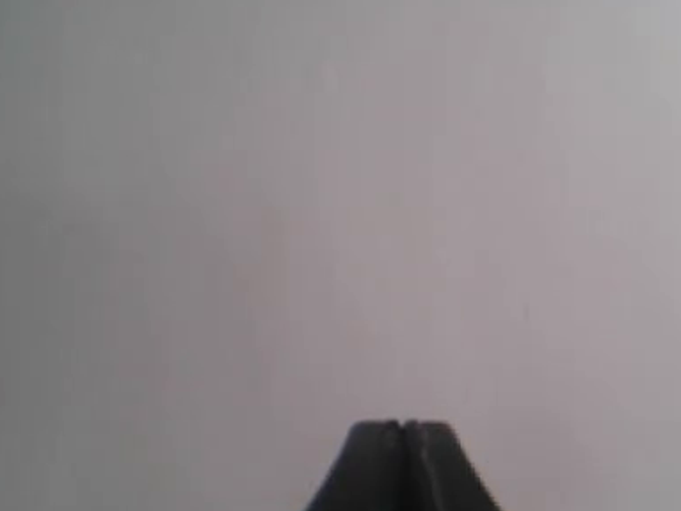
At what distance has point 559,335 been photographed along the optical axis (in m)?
0.835

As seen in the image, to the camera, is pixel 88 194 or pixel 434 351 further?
pixel 434 351

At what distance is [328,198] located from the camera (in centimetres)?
79.5

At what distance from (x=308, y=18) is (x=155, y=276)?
0.264m

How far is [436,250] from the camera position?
81.4 cm

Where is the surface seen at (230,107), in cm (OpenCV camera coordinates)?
(-9.6, -12.9, 77.6)

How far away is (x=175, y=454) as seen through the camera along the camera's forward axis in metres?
0.751

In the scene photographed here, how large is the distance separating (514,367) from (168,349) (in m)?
0.321

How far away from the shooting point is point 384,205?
0.806 metres

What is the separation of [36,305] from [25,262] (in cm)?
3.6

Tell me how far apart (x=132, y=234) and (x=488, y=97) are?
345 mm

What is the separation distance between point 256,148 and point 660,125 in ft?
1.295

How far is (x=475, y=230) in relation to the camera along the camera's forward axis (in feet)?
2.690

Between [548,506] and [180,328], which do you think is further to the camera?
[548,506]

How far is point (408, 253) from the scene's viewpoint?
809 mm

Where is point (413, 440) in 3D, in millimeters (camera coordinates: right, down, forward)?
(9, 23, 110)

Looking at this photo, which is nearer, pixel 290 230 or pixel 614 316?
pixel 290 230

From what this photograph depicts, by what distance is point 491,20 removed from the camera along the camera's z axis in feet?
2.665

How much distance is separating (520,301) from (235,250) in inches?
10.77

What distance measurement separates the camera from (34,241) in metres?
0.734

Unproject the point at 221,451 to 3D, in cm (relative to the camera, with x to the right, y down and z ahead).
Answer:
(-10.1, 16.7, 76.0)
